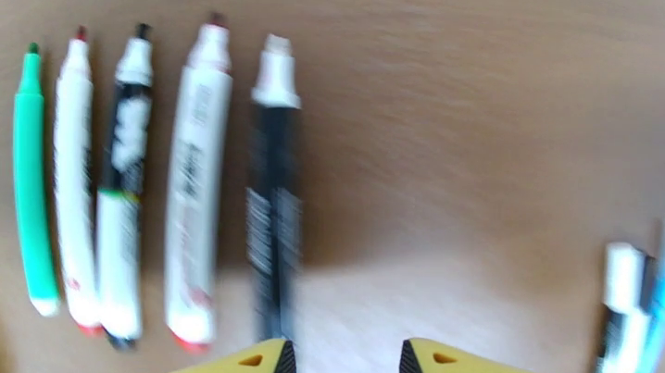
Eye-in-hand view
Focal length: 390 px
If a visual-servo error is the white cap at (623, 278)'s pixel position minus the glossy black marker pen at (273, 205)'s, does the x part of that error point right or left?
Right
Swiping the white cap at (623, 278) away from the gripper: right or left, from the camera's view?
Right
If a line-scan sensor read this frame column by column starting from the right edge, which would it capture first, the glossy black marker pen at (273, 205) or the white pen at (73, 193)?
The glossy black marker pen
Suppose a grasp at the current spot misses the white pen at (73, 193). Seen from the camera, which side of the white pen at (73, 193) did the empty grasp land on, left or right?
Right
